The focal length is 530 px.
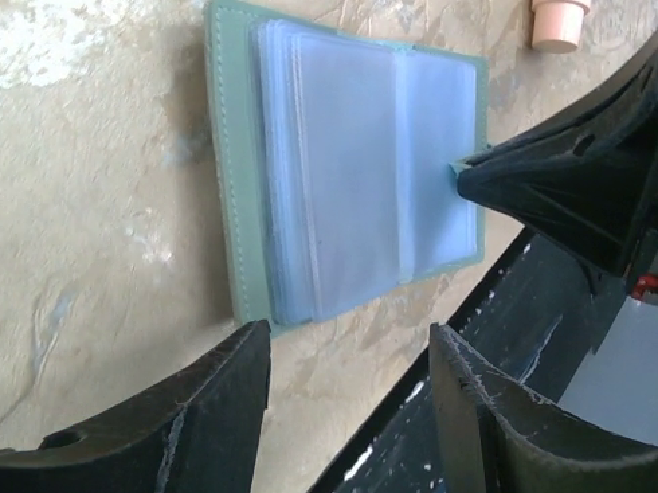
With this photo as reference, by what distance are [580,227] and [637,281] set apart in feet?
0.104

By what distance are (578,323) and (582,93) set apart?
155mm

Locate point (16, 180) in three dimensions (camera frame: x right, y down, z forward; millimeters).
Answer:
(-80, -17, 142)

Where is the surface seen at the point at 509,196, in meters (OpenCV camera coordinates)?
(0.078, -0.021, 0.219)

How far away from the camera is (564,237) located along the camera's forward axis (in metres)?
0.210

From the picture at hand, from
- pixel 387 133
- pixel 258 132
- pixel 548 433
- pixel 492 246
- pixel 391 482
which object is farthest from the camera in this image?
pixel 492 246

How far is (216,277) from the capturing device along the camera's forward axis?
180 mm

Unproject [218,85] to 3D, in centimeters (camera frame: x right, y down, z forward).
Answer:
(-3.3, -4.8, 16.0)

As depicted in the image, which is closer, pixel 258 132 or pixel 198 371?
pixel 198 371

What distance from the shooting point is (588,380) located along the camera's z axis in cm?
36.2

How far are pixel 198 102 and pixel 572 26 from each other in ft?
0.688

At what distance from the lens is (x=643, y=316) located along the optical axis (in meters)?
0.423

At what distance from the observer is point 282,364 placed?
20.0cm

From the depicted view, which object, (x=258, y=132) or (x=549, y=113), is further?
(x=549, y=113)

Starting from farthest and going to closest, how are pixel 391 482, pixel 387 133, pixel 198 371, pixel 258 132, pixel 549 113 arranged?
pixel 549 113, pixel 391 482, pixel 387 133, pixel 258 132, pixel 198 371

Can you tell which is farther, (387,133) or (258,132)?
(387,133)

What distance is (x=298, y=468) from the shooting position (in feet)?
0.689

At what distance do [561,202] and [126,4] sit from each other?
163mm

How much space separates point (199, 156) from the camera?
172 mm

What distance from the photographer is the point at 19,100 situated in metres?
0.141

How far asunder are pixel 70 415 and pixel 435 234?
15.9 cm

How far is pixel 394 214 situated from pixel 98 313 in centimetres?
11.6

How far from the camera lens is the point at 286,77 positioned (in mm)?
171
